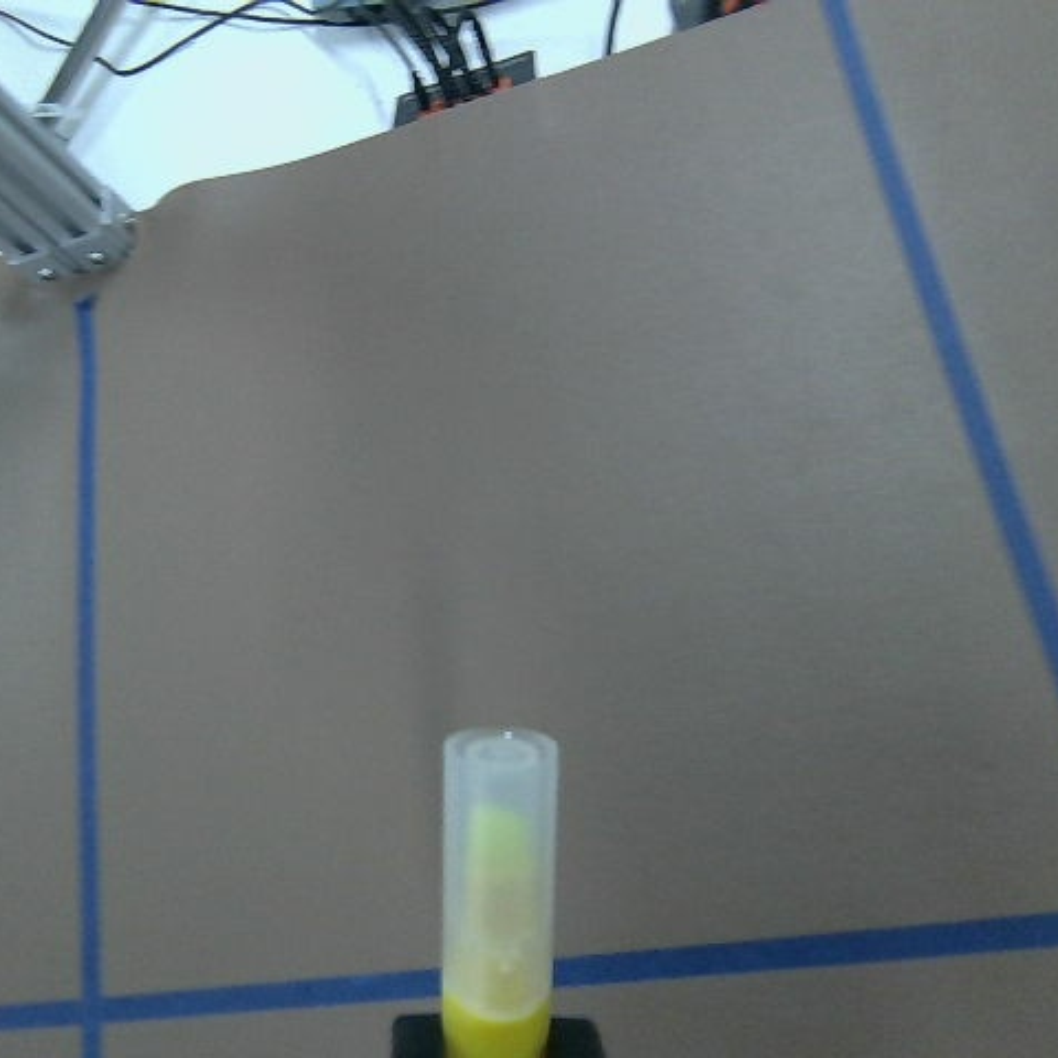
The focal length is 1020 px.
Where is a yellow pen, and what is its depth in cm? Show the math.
Position in the image: (499, 772)
Endpoints: (444, 893), (552, 894)
Apparent span = √((552 − 444)² + (894 − 893)²) = 108 px
Actual span ≈ 1.9 cm
Depth = focal length × actual span / apparent span = 1020 × 1.9 / 108 = 17.9 cm
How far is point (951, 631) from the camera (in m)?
0.362
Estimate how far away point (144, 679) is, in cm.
48.7
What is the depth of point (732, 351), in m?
0.431
